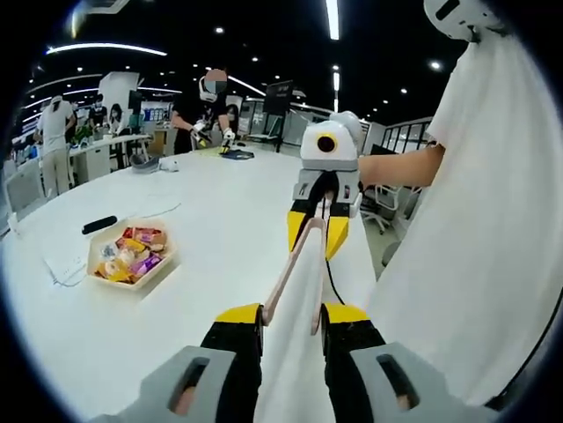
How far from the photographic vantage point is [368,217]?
256.8 centimetres

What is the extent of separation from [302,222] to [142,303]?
275 mm

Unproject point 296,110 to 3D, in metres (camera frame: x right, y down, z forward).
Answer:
(0.275, -3.547, 5.486)

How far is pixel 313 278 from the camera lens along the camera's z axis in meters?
0.354

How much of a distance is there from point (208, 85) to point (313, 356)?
165.1 cm

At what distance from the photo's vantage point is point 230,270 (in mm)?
329

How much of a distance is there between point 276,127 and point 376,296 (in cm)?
192.5

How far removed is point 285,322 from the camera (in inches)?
9.90

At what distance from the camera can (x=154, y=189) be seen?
55.5 centimetres

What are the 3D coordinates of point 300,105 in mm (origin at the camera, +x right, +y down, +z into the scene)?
(421, -3722, 5402)

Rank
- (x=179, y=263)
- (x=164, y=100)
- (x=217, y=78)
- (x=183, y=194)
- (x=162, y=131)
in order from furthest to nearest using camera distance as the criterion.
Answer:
(x=164, y=100) → (x=162, y=131) → (x=217, y=78) → (x=183, y=194) → (x=179, y=263)

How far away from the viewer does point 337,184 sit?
241mm

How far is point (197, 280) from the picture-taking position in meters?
0.283

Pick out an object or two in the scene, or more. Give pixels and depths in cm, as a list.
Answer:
- white table (220, 229): 43.6 cm

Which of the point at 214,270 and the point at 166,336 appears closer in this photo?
the point at 166,336

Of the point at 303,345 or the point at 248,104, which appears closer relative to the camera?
the point at 303,345

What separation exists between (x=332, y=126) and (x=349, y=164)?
55mm

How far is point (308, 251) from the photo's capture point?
1.429ft
